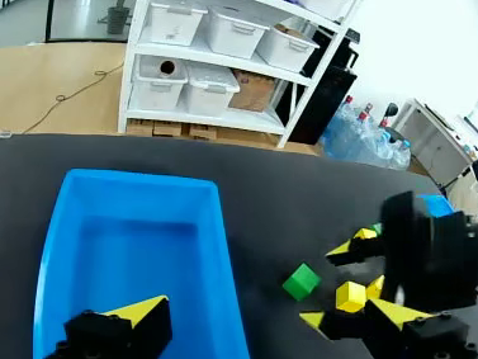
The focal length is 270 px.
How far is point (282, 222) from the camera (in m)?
0.397
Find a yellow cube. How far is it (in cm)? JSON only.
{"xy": [350, 296], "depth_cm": 31.5}
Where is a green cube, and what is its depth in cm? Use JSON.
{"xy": [302, 280], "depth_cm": 30.5}
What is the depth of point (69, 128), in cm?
119.5
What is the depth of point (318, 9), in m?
1.176
